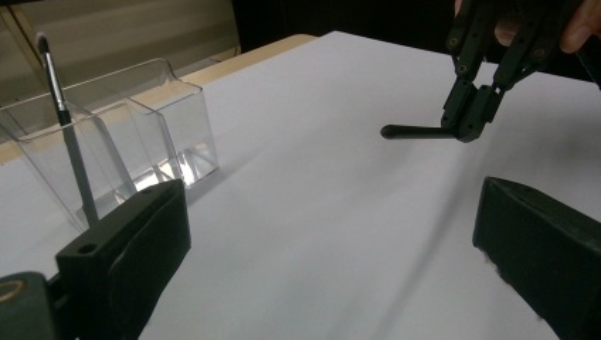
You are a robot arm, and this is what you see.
From the viewpoint of this photo, the spot at (373, 252) is 23.1 centimetres away.
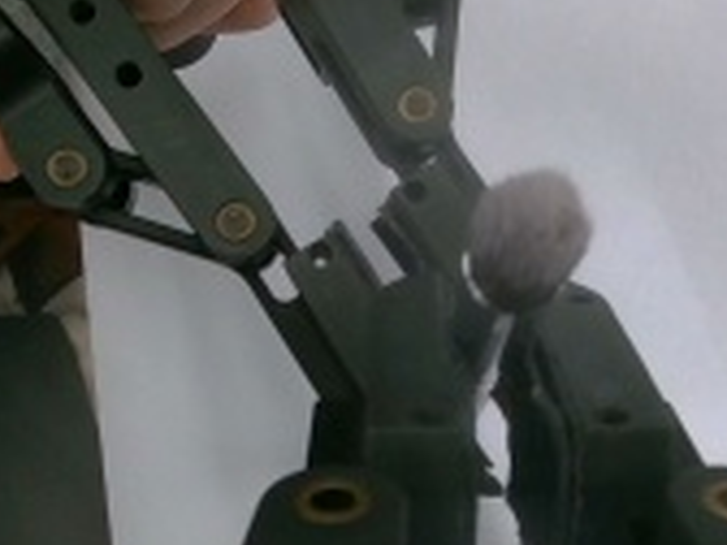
From the viewpoint of this photo, the spot at (127, 469) is 25.2 centimetres away.
